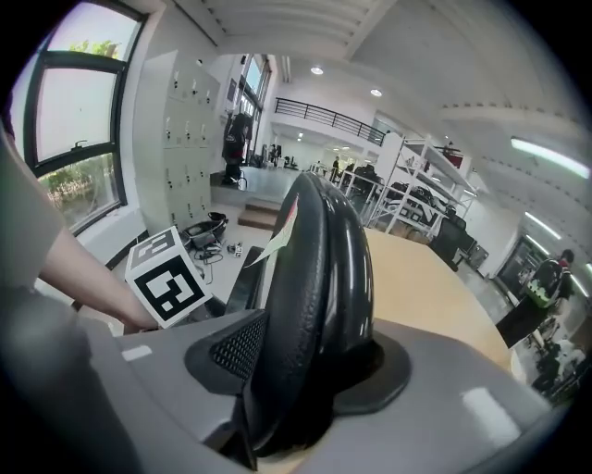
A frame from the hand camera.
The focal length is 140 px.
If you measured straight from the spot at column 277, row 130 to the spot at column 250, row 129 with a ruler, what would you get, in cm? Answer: 460.6 cm
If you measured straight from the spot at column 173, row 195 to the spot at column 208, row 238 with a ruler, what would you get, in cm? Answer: 57.6 cm
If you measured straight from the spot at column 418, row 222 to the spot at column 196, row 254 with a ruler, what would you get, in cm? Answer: 343.3 cm
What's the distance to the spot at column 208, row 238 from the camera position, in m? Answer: 1.265 m
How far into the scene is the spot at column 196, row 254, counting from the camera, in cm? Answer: 123.1 cm
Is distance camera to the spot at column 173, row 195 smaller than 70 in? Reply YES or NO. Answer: YES
